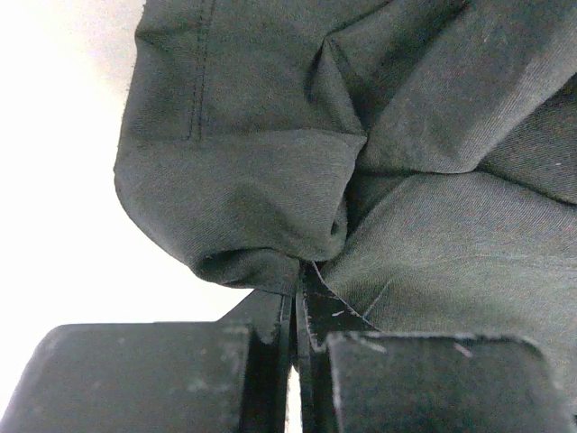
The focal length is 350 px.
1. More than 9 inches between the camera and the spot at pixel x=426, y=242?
Nope
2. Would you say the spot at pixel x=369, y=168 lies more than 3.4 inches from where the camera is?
Yep
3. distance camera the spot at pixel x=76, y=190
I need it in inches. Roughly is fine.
9 inches
